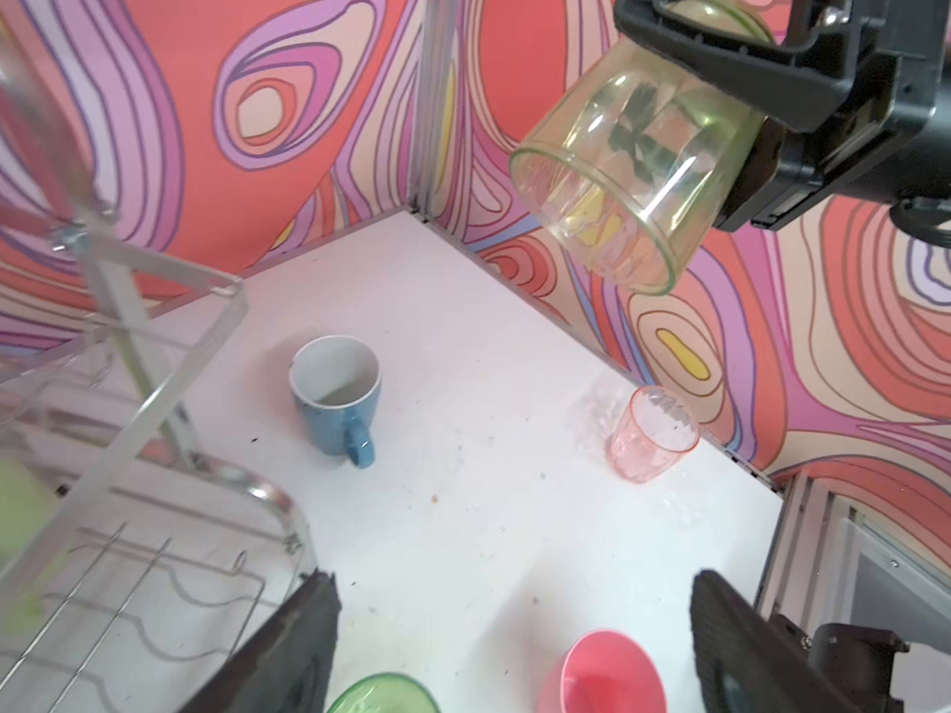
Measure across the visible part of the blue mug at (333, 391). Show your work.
True size ≈ 11.2 cm
Edges: (328, 454), (338, 335)
Apparent size = √((338 − 328)² + (454 − 335)²) = 119 px
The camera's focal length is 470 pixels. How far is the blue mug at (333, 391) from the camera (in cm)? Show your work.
Depth = focal length × true size / apparent size = 470 × 11.2 / 119 = 44.2 cm
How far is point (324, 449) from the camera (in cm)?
47.3
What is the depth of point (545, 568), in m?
0.470
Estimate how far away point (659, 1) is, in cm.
16.1
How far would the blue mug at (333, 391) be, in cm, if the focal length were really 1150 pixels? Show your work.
Depth = focal length × true size / apparent size = 1150 × 11.2 / 119 = 108.2 cm
